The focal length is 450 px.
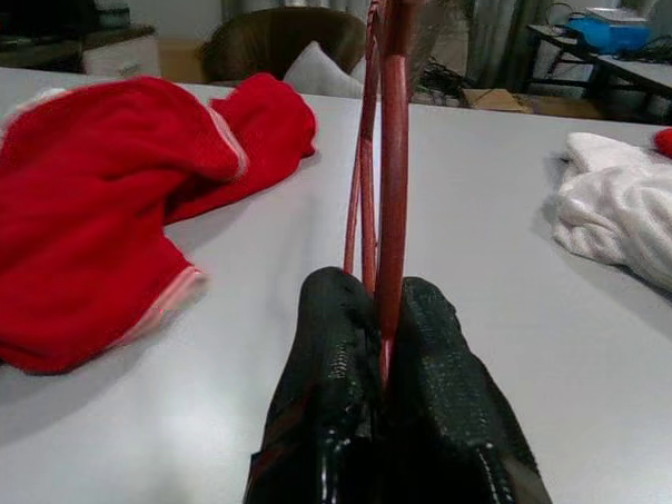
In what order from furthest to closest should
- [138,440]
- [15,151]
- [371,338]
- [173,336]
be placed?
1. [15,151]
2. [173,336]
3. [138,440]
4. [371,338]

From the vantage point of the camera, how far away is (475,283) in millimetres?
314

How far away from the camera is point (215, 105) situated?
47.7 cm

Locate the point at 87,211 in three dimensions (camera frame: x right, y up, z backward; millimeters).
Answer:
(-146, 23, -264)

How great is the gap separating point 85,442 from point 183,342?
67 mm

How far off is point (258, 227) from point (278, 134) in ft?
0.45

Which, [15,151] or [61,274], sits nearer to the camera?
[61,274]

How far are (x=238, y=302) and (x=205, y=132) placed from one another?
0.18 metres

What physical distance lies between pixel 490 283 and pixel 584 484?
0.473ft

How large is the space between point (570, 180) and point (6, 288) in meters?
0.43

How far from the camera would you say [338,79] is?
124.8 cm

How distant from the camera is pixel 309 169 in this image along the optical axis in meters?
0.47

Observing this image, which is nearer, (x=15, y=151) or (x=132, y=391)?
(x=132, y=391)

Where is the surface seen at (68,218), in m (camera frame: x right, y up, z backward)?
(-0.151, 0.019, -0.253)

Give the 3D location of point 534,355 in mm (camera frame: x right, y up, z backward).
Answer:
(114, -59, -257)

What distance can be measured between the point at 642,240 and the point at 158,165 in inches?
13.84

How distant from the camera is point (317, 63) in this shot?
1294 millimetres

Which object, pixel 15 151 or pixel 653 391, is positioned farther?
pixel 15 151

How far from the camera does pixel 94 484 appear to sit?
18.2 centimetres

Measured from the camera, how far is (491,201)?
0.43 meters

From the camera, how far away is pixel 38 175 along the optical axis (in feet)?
0.87

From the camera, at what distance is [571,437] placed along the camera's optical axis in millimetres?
213

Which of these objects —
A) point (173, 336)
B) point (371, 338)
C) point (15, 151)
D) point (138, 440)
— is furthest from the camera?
point (15, 151)
